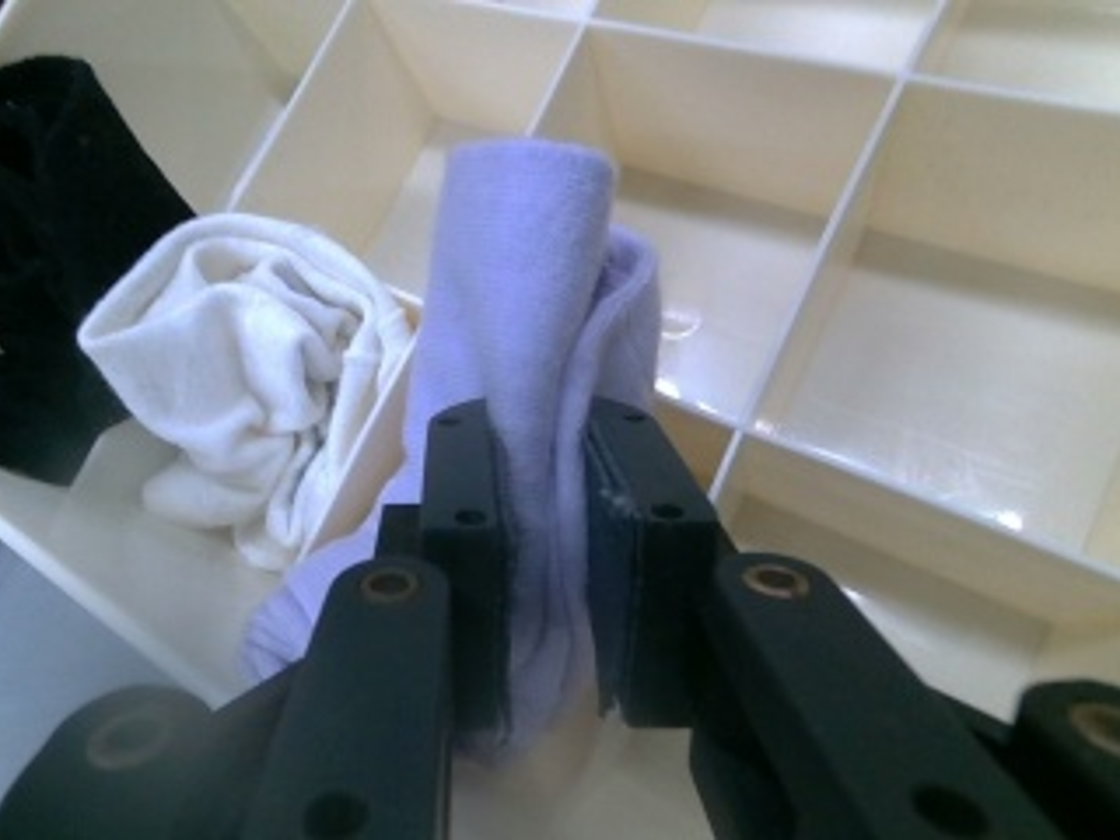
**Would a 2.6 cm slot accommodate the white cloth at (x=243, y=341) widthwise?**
No

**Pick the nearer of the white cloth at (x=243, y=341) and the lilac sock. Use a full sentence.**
Comparing how far the white cloth at (x=243, y=341) and the lilac sock are from the camera, the nearer is the lilac sock.

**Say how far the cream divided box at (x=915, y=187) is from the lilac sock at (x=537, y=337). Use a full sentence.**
The Euclidean distance from the cream divided box at (x=915, y=187) to the lilac sock at (x=537, y=337) measures 9.7 cm.

